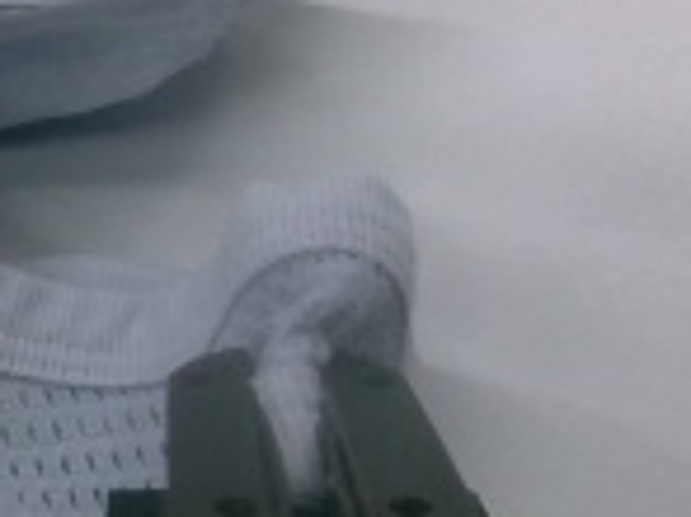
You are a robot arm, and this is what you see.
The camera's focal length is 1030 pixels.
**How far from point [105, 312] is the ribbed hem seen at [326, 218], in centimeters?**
3.1 cm

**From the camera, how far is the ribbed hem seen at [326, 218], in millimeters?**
116 mm

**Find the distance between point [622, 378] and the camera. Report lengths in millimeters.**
130 mm

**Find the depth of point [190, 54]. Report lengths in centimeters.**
17.2 cm

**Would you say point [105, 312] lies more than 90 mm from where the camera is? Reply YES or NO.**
YES

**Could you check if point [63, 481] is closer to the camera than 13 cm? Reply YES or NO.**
YES

